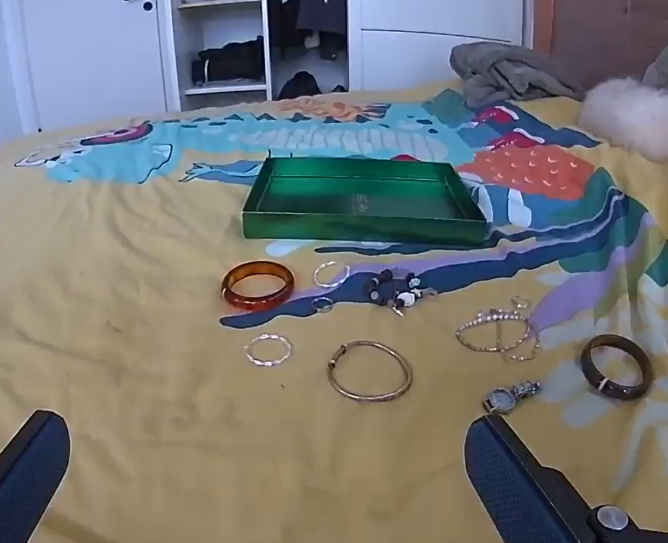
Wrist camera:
**Can you tell how far the yellow bed cover near (106,443) is from the camera? (Unit: centimetres) Roughly is fine. Don't use digits.**
thirty centimetres

**How far from the camera would you say the spot at pixel (307,111) is? (Unit: centimetres) Roughly is fine. Don't use digits.**
one hundred twenty centimetres

